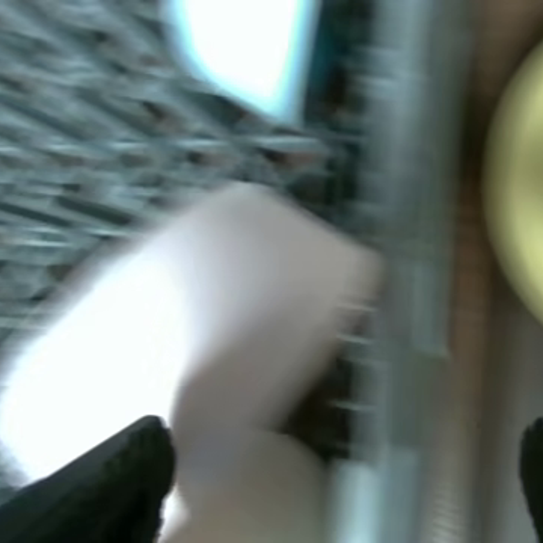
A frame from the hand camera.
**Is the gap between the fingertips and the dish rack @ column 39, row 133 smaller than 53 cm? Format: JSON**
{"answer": true}

